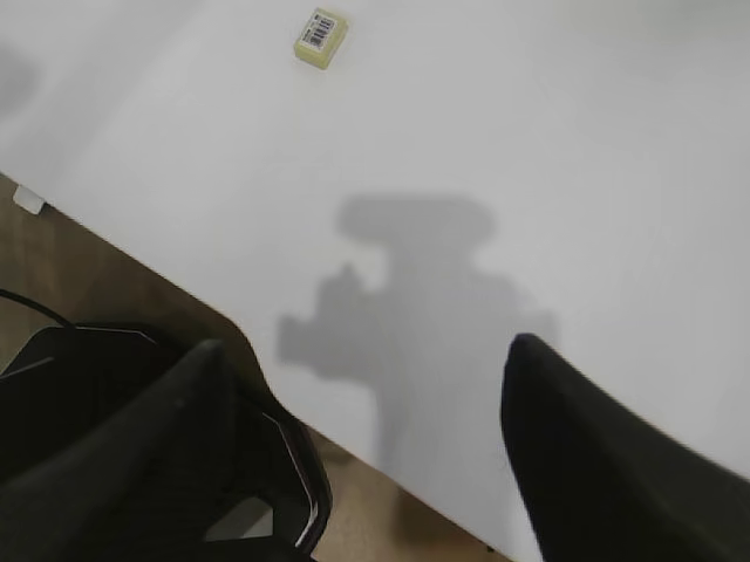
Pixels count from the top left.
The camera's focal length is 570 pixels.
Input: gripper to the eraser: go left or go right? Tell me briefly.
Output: From what I can see, left.
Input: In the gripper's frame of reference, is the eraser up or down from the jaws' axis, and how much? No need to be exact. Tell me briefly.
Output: About 0.05 m up.
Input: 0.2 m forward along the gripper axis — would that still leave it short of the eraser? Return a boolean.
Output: true
